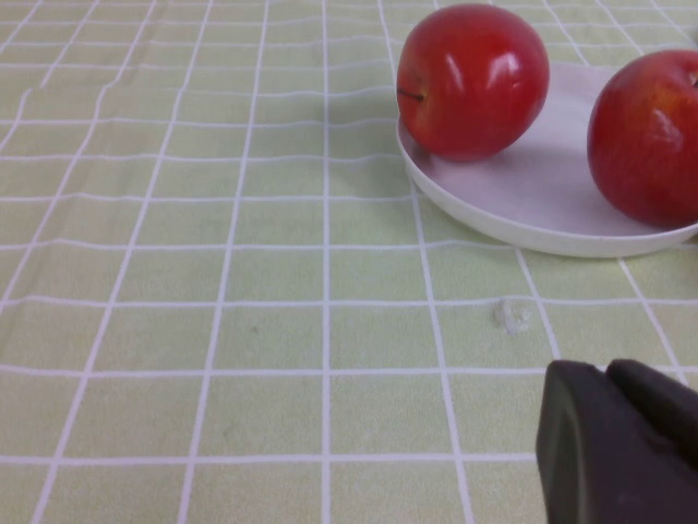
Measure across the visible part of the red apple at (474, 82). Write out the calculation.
Real span ≈ 7.8 cm
Endpoints: (397, 82), (548, 82)
Apparent span = 548 - 397 = 151 px
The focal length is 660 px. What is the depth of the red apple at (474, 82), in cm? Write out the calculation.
Distance = focal length · real span / apparent span = 660 · 7.8 / 151 = 34.1 cm
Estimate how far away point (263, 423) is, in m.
0.249
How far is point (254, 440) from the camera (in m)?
0.243
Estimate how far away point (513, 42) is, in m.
0.330
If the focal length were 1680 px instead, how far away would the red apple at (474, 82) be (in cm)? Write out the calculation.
Distance = focal length · real span / apparent span = 1680 · 7.8 / 151 = 86.8 cm
